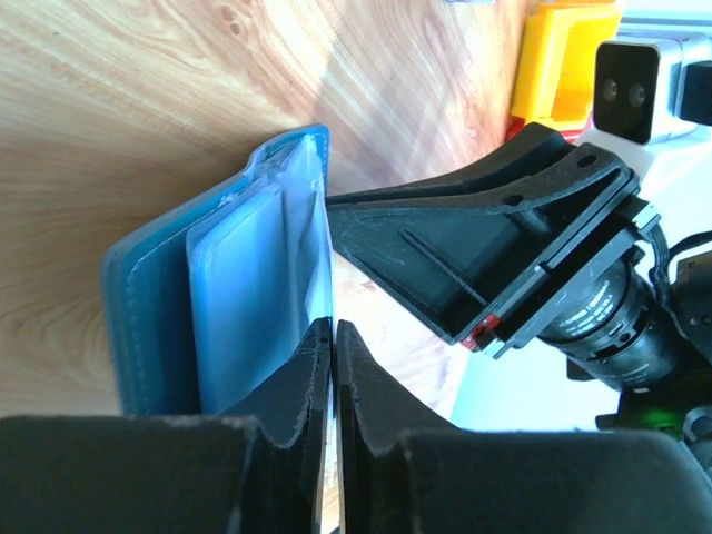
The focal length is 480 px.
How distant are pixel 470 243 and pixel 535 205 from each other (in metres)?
0.030

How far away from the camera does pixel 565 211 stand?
193 millimetres

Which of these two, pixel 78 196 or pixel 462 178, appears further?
pixel 462 178

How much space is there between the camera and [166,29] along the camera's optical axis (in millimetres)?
128

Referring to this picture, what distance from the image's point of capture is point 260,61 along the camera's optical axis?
16.6 cm

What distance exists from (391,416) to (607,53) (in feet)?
0.704

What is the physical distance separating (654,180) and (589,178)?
0.143 feet

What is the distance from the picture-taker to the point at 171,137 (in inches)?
5.50

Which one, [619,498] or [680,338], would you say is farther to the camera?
[680,338]

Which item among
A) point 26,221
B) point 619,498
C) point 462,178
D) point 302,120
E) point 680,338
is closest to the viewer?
point 619,498

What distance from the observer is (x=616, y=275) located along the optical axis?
0.724 ft

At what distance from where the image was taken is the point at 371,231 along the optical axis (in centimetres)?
19.8

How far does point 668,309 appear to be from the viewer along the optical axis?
0.238 metres

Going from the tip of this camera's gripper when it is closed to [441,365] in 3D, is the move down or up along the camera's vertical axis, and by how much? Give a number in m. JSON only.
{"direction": "down", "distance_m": 0.102}

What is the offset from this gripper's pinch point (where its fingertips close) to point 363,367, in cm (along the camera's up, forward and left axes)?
(-0.2, -4.7, -0.9)

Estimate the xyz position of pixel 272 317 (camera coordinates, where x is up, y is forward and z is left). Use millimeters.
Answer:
(-14, 131, 23)

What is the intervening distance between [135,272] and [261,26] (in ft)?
0.356

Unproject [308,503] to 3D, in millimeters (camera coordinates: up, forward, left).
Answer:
(-28, 56, 6)

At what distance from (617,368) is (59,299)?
24.6cm

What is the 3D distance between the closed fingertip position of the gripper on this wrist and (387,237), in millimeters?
63

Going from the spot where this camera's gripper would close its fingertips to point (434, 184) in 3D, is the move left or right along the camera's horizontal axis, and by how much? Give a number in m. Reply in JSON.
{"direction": "right", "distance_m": 0.043}

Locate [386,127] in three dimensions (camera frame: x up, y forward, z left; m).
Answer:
(0.078, 0.271, -0.017)

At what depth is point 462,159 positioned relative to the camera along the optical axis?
431mm

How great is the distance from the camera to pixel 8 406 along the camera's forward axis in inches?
4.54

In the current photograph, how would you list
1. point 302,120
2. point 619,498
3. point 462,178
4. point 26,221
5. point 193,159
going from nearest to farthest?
point 619,498, point 26,221, point 193,159, point 302,120, point 462,178

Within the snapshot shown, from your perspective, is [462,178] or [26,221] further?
[462,178]

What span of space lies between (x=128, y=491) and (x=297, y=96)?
0.592 feet
